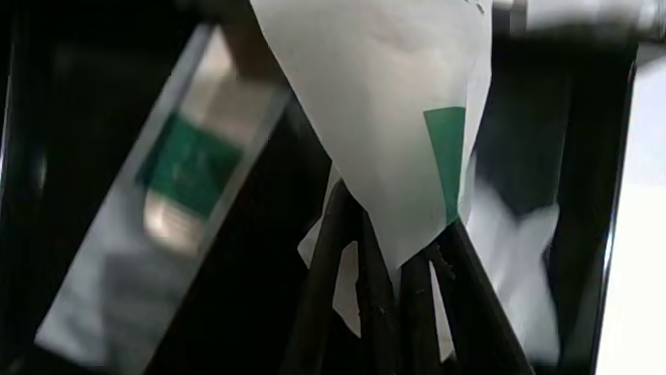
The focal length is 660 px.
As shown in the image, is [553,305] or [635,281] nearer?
[553,305]

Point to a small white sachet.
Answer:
(384, 61)

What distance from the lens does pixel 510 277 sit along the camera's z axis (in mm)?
206

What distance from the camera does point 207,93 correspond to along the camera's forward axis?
8.73 inches

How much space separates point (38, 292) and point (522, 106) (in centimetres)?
17.8

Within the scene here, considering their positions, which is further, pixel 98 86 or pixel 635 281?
pixel 635 281

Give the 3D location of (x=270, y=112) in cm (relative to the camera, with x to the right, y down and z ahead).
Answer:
(-2.2, -2.6, 23.0)

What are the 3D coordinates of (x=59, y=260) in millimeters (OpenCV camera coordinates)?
(-94, 25, 224)

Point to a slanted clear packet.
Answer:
(162, 202)

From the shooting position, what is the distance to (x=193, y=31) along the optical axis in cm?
22.5

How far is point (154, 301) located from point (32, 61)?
92 millimetres

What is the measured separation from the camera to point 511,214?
0.721 feet

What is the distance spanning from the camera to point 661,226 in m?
0.410

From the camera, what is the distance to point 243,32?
22.8 cm

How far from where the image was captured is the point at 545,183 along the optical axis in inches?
8.83

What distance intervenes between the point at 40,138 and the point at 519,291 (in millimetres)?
168

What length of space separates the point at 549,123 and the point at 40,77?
0.572 ft

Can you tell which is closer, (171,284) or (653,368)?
(171,284)

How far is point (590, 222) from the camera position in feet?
0.668
